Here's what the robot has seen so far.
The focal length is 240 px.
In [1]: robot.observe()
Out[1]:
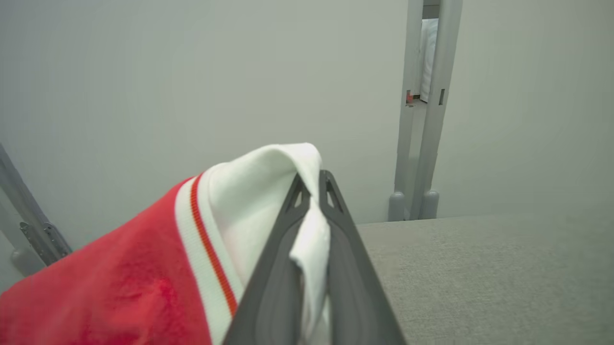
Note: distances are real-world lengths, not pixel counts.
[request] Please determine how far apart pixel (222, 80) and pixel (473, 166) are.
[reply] About 24.0 in
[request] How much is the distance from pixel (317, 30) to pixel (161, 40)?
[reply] About 11.3 in
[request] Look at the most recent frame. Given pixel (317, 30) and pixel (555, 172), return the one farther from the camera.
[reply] Pixel (555, 172)
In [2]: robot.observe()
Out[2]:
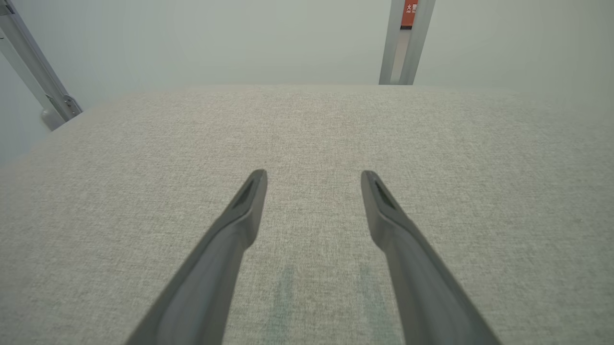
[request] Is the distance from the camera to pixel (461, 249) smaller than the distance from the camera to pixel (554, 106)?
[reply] Yes
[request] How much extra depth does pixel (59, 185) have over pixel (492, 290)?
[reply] About 3.0 in
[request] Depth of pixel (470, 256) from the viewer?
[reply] About 5.7 in
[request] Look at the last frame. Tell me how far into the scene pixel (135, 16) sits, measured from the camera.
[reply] About 21.2 in
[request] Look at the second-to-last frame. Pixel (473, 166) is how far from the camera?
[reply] About 22.1 in
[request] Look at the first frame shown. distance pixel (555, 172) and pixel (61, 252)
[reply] About 53.3 in
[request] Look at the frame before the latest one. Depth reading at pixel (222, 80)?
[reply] About 18.0 in
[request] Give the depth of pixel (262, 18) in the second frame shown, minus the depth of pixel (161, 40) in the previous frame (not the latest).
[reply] 5.0 in
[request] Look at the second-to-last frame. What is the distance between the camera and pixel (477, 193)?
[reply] About 23.6 in
